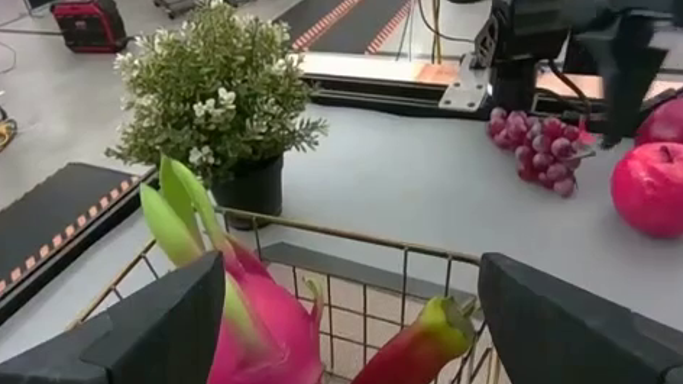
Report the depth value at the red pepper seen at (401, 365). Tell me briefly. Close to 267 mm.
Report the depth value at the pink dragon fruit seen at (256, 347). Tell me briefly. Close to 261 mm.
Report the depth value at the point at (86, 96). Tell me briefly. Close to 2885 mm.
